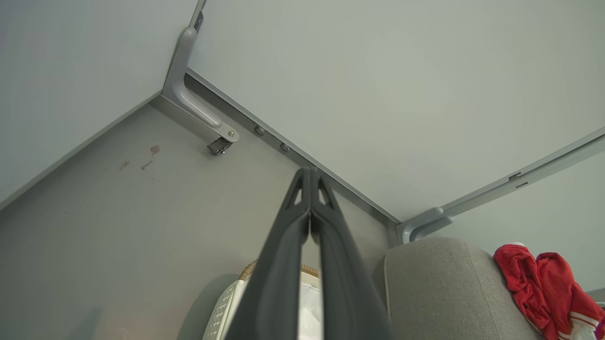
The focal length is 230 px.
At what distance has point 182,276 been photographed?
1.427ft

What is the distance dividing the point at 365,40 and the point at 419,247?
0.540 m

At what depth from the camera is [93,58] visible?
10.97 inches

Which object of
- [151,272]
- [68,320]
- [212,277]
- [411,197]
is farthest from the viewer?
[411,197]

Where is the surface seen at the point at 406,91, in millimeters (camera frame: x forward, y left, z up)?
(586, -266, 182)

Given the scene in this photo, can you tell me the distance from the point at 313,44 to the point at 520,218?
0.935 m

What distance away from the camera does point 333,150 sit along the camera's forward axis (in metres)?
0.743

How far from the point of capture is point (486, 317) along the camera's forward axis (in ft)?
1.388

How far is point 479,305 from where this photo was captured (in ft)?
1.449

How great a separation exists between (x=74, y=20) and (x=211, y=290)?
0.467 m

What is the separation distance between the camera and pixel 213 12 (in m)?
0.532

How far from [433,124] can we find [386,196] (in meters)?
0.315

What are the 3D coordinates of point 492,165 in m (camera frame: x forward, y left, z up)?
(0.687, -0.579, -0.010)

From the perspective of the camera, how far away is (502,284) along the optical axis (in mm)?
485

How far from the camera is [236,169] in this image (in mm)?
652

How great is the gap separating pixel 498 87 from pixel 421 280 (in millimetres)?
500

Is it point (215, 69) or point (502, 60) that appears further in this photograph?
point (215, 69)

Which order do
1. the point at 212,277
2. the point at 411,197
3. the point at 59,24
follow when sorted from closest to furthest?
1. the point at 59,24
2. the point at 212,277
3. the point at 411,197

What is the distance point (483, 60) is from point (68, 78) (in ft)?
2.448

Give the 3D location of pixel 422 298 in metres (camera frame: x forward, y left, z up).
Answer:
(0.510, -0.271, -0.308)

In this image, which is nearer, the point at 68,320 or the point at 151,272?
the point at 68,320

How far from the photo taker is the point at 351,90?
0.604m

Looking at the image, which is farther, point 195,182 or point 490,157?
point 490,157
